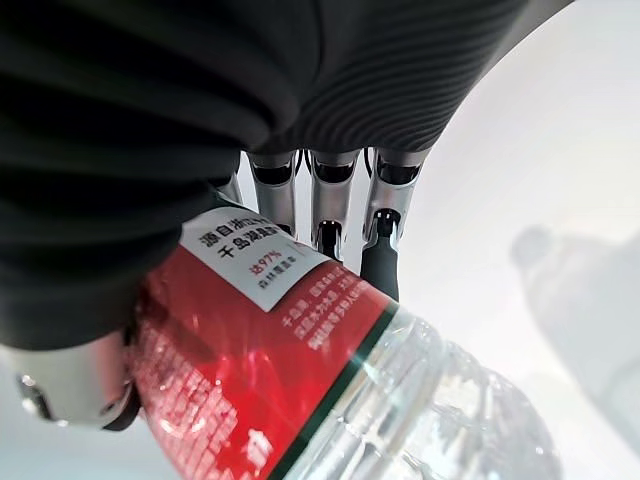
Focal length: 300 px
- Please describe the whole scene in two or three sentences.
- A black and silver robotic hand is around a clear plastic bottle with a red label printed with Chinese text. The bottle is tilted over a plain white surface. A soft grey shadow falls on the surface at the right.
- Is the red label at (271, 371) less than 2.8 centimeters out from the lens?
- No
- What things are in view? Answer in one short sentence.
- A robotic hand and a clear bottle with a red label are in view over a white surface.
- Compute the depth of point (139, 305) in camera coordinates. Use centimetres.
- Approximately 7.0 centimeters
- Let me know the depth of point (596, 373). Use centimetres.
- Approximately 16.5 centimeters
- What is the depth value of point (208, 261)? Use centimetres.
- Approximately 7.1 centimeters
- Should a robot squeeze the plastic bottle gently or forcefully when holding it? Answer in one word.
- Gently
